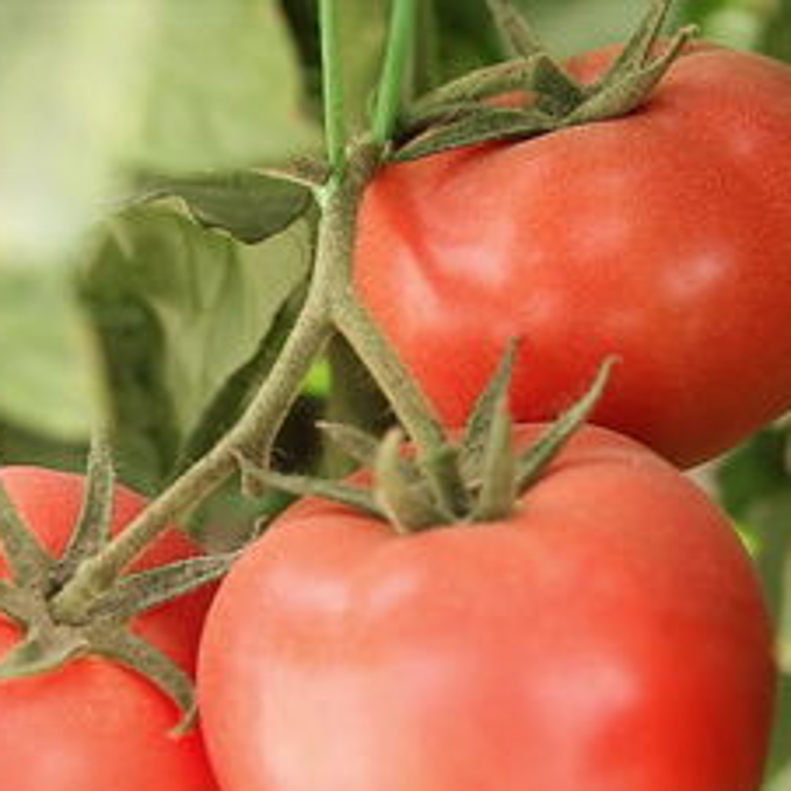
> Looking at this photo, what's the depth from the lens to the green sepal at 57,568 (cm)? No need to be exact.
Roughly 41 cm from the viewpoint.
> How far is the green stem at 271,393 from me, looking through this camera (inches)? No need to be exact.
Looks like 16 in.
